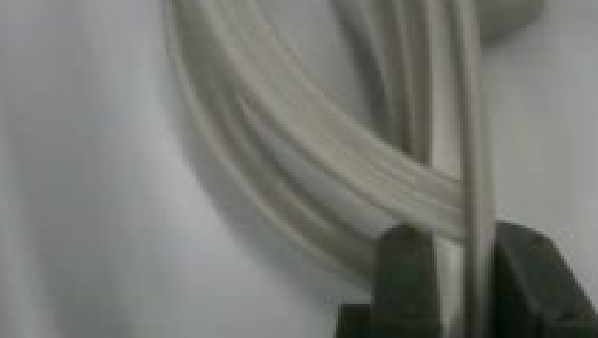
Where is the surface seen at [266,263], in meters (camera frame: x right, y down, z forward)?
(-0.007, 0.021, 0.139)

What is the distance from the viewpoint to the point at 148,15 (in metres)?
0.16

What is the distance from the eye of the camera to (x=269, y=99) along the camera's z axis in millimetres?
89

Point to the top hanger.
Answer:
(475, 145)

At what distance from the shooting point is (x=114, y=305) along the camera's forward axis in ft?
0.46

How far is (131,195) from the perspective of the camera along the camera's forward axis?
0.15m

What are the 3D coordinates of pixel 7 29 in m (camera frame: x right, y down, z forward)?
(-0.066, -0.032, 0.158)

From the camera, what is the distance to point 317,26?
0.502 ft

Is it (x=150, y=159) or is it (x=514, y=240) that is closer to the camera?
(x=514, y=240)

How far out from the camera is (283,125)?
8.9 cm

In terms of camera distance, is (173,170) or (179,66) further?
(173,170)

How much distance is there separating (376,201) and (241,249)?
2.40 inches

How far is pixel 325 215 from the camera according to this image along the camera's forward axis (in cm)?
10.6

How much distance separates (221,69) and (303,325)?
0.07 metres

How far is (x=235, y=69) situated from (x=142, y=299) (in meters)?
0.07

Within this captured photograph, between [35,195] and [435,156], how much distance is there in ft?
0.32

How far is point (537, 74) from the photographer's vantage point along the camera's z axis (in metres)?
0.15
